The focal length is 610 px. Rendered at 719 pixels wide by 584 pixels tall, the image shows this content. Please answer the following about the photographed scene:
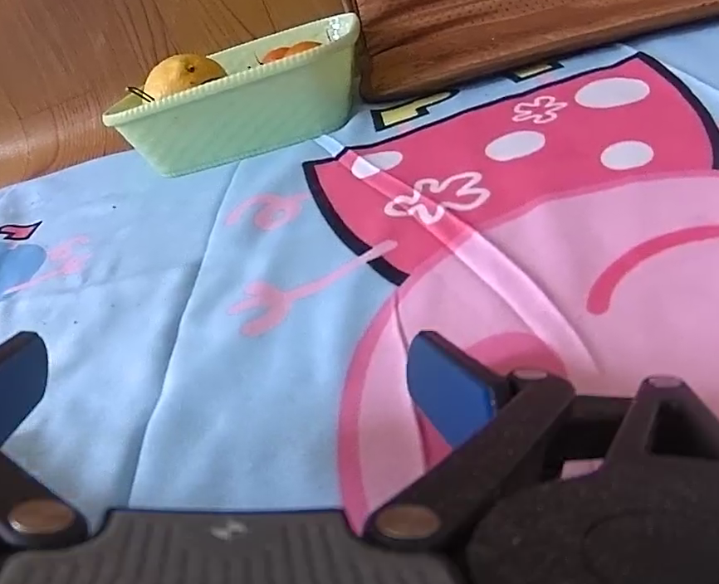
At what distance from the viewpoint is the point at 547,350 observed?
0.167 m

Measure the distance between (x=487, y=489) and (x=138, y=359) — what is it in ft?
0.578

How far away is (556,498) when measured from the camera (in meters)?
0.065

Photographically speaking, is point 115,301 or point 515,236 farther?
point 115,301

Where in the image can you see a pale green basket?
(239, 118)

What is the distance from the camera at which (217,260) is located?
0.263 meters

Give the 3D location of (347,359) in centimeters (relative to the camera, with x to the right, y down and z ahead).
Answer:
(-0.3, 2.1, 18.9)

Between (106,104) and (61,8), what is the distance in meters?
0.101

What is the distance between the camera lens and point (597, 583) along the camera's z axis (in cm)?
5.3

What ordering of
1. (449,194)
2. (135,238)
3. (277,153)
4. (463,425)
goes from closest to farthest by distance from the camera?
1. (463,425)
2. (449,194)
3. (135,238)
4. (277,153)

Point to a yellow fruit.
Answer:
(185,72)

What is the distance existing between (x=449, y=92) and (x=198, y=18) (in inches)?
9.83

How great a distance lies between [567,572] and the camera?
2.14 inches

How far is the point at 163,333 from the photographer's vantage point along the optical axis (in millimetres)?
227

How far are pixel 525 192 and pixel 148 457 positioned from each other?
0.544ft

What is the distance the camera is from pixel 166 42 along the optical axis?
486mm

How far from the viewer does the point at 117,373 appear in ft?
0.697

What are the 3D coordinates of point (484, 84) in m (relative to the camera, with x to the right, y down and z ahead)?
(0.078, -0.120, 0.350)

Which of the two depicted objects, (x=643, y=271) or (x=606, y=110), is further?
(x=606, y=110)
